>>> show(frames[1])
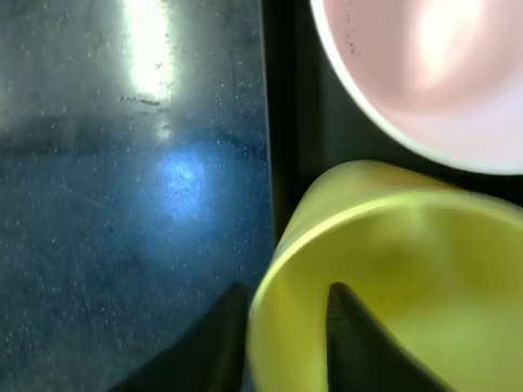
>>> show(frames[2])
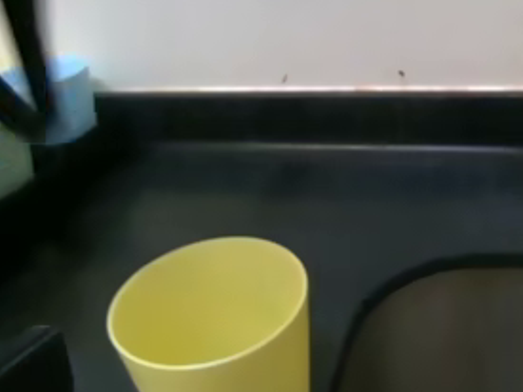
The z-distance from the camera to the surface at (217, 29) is 54.0 cm.
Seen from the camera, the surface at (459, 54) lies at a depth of 47.5 cm.
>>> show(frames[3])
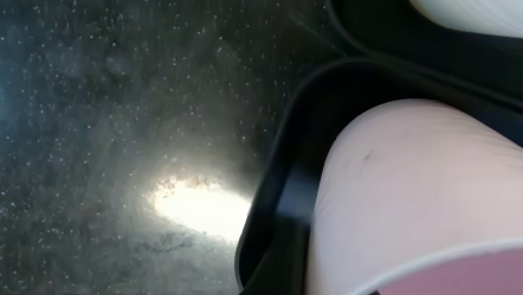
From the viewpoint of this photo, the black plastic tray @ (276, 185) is 15.8 cm away.
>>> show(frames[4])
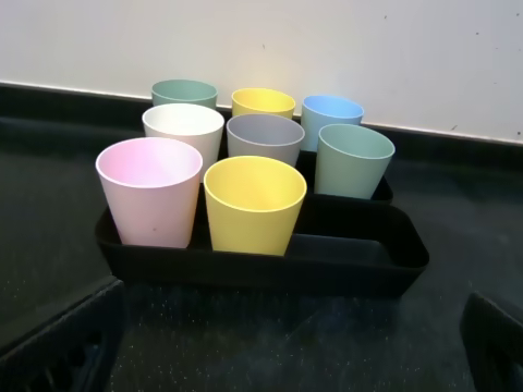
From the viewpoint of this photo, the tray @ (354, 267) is 27.4 cm away.
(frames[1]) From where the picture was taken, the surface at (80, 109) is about 15.8 cm away.
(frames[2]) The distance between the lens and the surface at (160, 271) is 27.2 cm.
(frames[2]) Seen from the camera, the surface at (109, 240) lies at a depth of 45.3 cm.
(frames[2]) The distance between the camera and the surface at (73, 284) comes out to 41.6 cm.
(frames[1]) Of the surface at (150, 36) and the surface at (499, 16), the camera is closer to the surface at (499, 16).
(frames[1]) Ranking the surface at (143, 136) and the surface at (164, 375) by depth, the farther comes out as the surface at (143, 136).
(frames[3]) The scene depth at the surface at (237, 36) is 15.2 cm.
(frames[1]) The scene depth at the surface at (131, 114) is 15.7 cm.
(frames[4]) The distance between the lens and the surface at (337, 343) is 25.7 cm.
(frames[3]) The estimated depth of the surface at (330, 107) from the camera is 15.1 cm.
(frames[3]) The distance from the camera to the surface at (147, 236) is 16.7 cm.
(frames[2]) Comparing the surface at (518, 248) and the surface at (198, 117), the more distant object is the surface at (198, 117).
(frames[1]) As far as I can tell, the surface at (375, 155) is 14.8 cm from the camera.
